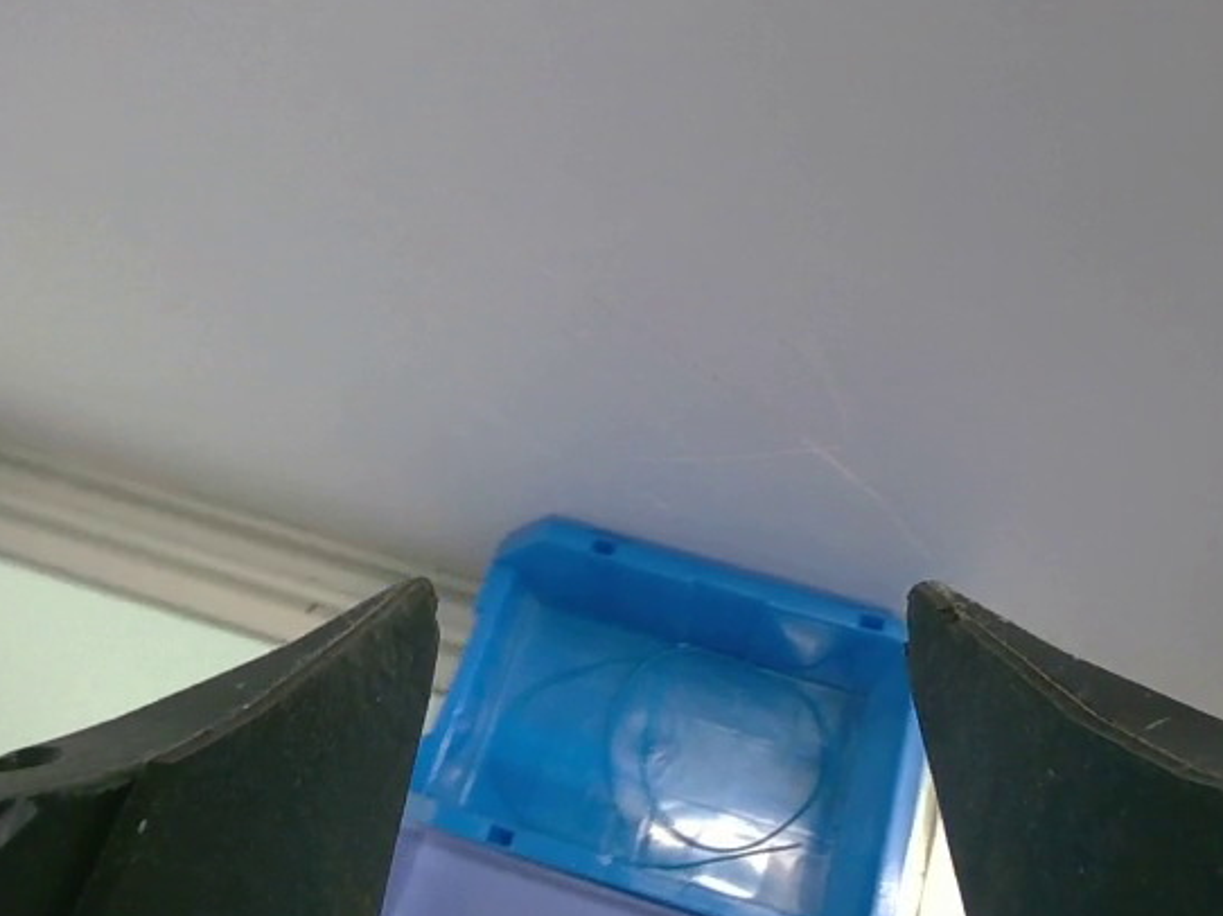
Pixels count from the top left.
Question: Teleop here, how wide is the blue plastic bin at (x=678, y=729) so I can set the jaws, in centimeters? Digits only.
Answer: 15.1

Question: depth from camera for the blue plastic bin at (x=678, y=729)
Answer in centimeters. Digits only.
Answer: 50.2

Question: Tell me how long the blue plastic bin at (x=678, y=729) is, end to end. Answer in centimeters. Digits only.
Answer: 23.3

